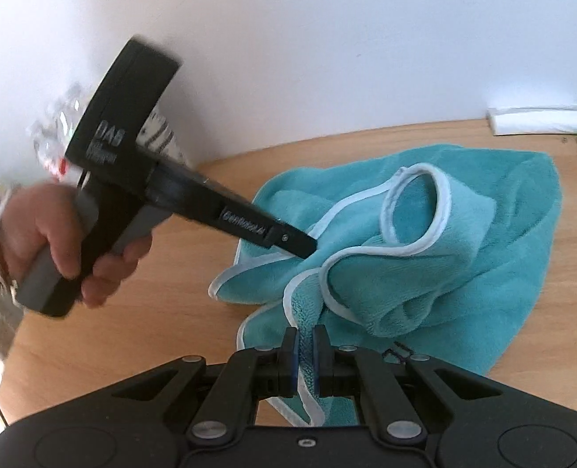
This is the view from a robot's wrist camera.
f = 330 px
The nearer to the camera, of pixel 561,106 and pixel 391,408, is pixel 391,408.
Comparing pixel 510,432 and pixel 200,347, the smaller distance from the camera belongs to pixel 510,432.
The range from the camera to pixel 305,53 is 32 cm.
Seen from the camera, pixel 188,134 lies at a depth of 44 cm.
